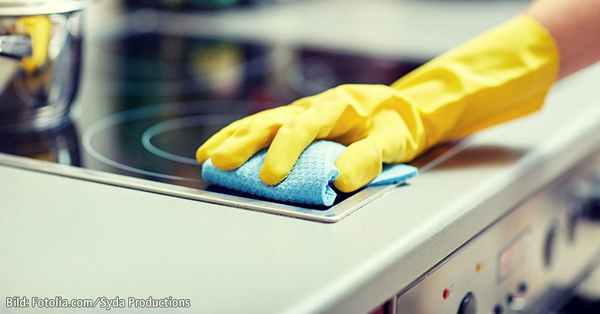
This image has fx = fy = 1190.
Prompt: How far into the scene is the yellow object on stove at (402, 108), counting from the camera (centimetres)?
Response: around 89.6 cm

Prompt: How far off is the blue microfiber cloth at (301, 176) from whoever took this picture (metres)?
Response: around 0.807 m

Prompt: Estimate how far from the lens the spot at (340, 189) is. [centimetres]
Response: around 81.7 cm

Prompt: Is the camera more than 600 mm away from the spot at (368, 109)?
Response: yes

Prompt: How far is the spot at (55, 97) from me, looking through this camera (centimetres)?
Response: around 99.8 cm

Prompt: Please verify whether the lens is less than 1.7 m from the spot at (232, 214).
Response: yes

